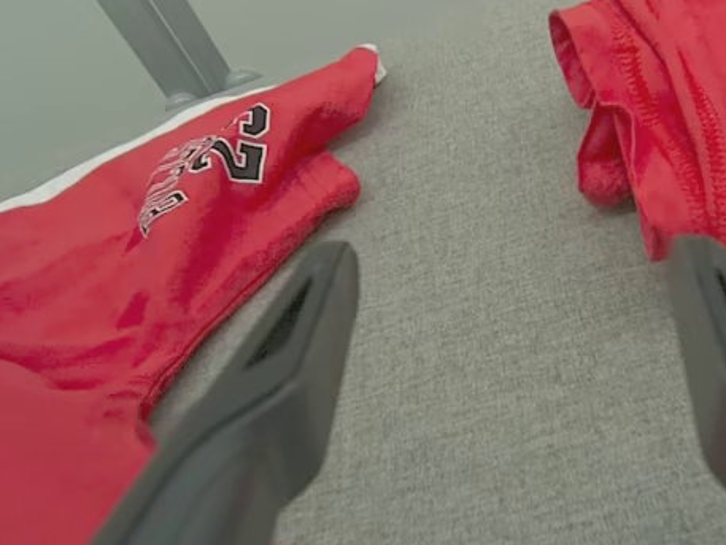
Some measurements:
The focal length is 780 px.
### Not the pixel distance, the real one: how far is the point at x=328, y=166 from the point at x=507, y=444? Measure in mm. A rough figure will do. Just the number.
151

### Not the pixel distance, the real one: how far is the point at x=196, y=315 from the point at x=302, y=232? Measure in mm. A rough figure will do. Just the number.
46

### Not the pixel distance, the real one: how far is the point at x=353, y=188 from the point at x=23, y=154? Measure in mm. A rough figure will do. Just the number.
681

### Figure out whether the point at x=328, y=166 or the point at x=507, y=444 is nearer the camera.
point at x=507, y=444

### What's the depth of the point at x=353, y=188 in this frame? Measure in mm. A rough figure will do. Just the number.
295

### Please report the distance between the lens and the point at x=23, y=154. Measure in mm. A rough figure will do. Just the number.
872

